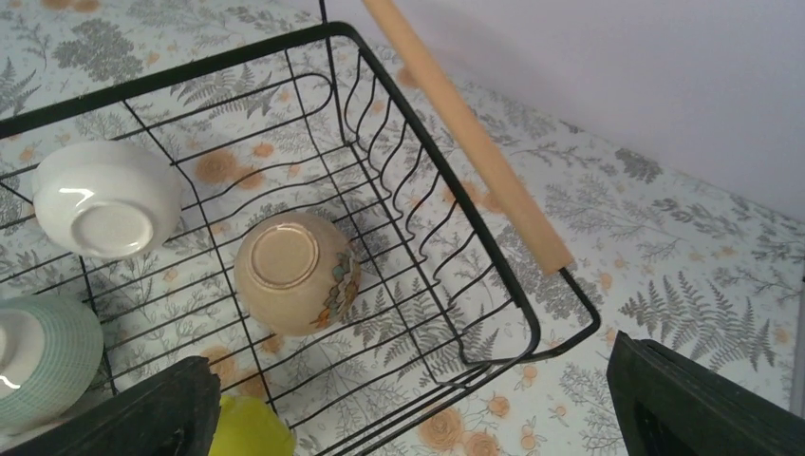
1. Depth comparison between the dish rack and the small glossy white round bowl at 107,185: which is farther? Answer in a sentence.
Measured from the camera, the farther of the dish rack and the small glossy white round bowl at 107,185 is the dish rack.
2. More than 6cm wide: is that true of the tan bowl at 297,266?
Yep.
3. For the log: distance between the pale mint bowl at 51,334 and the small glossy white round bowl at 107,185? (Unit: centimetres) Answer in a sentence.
The direct distance between the pale mint bowl at 51,334 and the small glossy white round bowl at 107,185 works out to 12.7cm.
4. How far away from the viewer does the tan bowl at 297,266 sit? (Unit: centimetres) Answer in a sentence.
Relative to the camera, the tan bowl at 297,266 sits at a depth of 33.0cm.
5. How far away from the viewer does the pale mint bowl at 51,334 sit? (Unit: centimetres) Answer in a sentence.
Relative to the camera, the pale mint bowl at 51,334 sits at a depth of 32.0cm.
